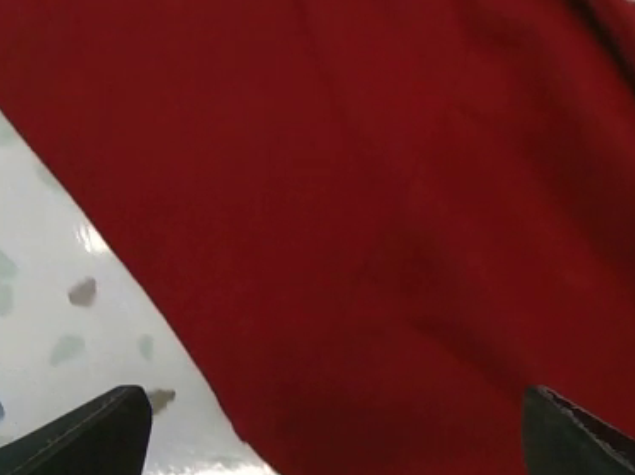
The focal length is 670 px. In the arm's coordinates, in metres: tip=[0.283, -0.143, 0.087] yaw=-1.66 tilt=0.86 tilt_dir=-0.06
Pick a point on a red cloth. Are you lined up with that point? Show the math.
Red cloth: pixel (412, 176)
Spot straight below the gripper: (348, 368)
Error right in the picture ≈ 0.022 m
Error up in the picture ≈ 0.064 m
Picture right, in the arm's axes = (cos(yaw), sin(yaw)) = (cos(-1.66), sin(-1.66)) = (-0.089, -0.996)
Picture up, in the arm's axes = (-sin(yaw), cos(yaw)) = (0.996, -0.089)
Move = error right × picture right + error up × picture up = 0.022 × (-0.089, -0.996) + 0.064 × (0.996, -0.089) = (0.062, -0.028) m
Target = tip + move = (0.283, -0.143) + (0.062, -0.028) = (0.345, -0.171) m
Distance to move = √(0.062² + (-0.028)²) = 0.068 m
Lined up (within 0.02 m)? 0.068 ≥ 0.02, so no
